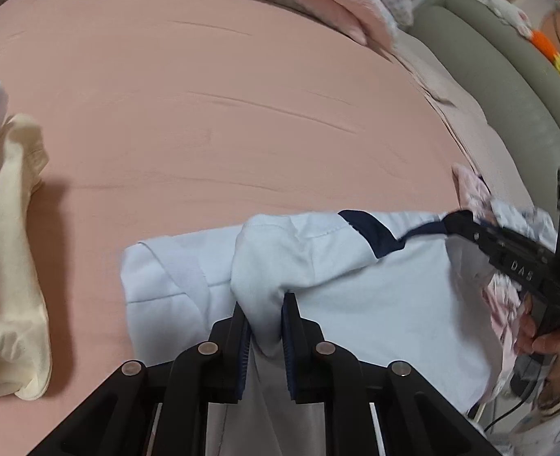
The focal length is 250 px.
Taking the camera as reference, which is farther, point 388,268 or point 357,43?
point 357,43

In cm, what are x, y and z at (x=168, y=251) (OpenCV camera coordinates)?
(-6.6, 1.4, 13.6)

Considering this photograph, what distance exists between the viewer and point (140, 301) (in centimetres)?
12.2

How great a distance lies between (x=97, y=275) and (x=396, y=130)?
1.375 feet

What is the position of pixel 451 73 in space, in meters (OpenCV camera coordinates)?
(0.807, -0.715, 0.783)

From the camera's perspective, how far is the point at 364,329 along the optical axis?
0.152 meters

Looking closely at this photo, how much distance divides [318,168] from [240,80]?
134 mm

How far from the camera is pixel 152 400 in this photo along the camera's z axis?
0.188ft

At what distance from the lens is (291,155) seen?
0.724 ft

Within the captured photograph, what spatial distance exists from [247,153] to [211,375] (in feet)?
0.568

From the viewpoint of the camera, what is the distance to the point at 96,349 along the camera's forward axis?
100mm

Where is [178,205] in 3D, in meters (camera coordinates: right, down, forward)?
(-0.068, -0.015, 0.158)

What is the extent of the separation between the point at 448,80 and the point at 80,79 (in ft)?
3.545

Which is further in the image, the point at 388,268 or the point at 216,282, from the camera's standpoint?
the point at 388,268

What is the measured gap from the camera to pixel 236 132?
206 millimetres

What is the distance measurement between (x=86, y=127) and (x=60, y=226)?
0.297ft

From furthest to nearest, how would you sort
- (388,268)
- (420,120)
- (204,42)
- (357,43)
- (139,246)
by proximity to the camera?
(357,43), (420,120), (204,42), (388,268), (139,246)

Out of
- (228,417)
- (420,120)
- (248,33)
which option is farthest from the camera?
(420,120)

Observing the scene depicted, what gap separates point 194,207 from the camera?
0.533ft

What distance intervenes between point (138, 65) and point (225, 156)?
16.1 centimetres

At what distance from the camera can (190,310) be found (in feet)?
0.419

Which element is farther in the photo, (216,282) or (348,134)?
(348,134)

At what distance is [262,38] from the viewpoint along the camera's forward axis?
315 millimetres
